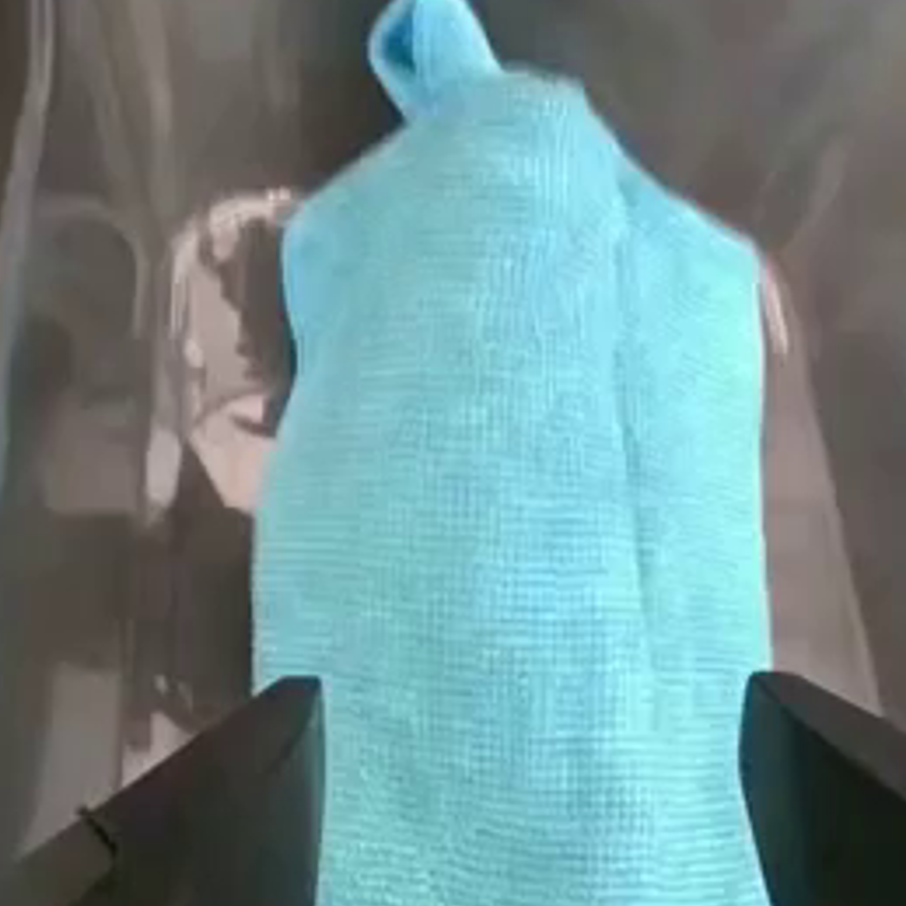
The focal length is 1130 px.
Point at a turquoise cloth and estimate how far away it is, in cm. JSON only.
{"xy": [512, 540], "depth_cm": 18.1}
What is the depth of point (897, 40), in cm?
32.7
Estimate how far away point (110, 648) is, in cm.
22.3
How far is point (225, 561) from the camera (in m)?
0.23
